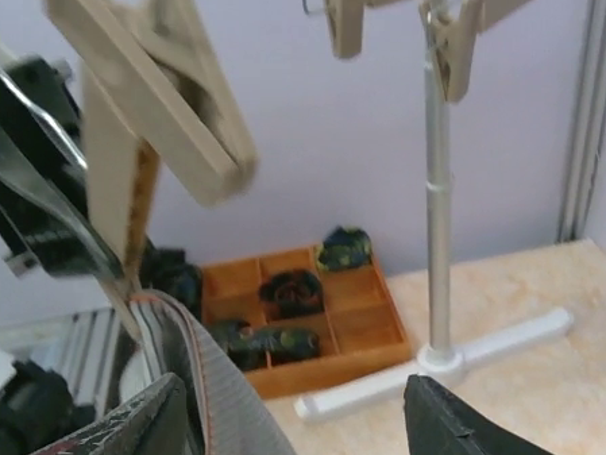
How far do the arm's fingertips sit from the wooden clip at column 174, row 105? I need it in centimeters. Roughly is fine. Digits only. 7
